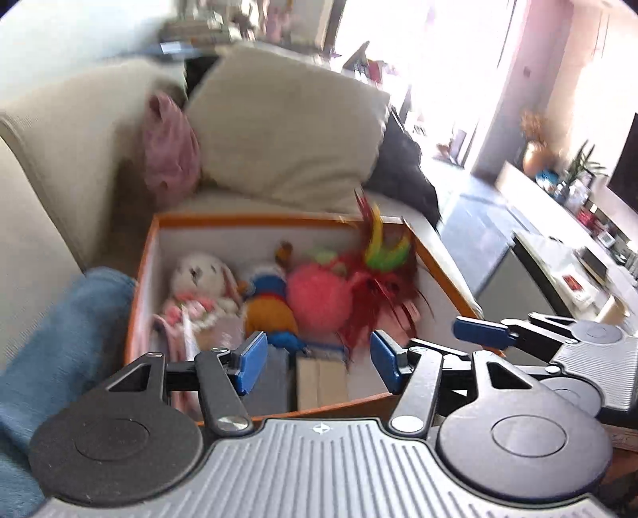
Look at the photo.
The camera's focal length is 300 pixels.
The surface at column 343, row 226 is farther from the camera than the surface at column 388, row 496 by 271 mm.
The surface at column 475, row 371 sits 79 mm from the camera.
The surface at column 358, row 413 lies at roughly 174 mm from the camera.
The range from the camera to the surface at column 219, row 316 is 250 mm.
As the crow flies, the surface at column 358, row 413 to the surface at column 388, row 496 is 145 mm.
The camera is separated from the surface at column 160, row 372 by 78 mm.
